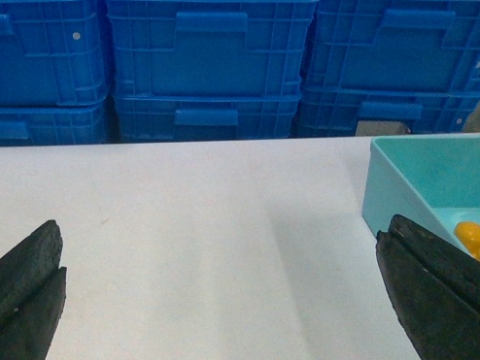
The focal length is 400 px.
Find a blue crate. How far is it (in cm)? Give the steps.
Location: (217, 44)
Opposite edges: (113, 29), (306, 29)
Apparent span = 306 - 113 = 193 px
Real span ≈ 28.9 cm
Distance from the camera = focal length * real span / apparent span = 400 * 28.9 / 193 = 59.9 cm
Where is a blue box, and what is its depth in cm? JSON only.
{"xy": [398, 44], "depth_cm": 63.7}
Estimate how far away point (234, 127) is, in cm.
66.6
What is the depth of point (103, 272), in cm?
39.9
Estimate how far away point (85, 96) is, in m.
0.59
